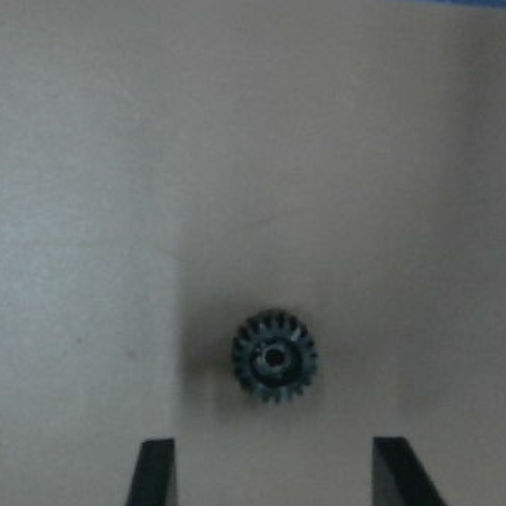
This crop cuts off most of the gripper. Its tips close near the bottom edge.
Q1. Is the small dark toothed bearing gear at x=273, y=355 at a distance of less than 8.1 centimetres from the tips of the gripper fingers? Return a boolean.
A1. true

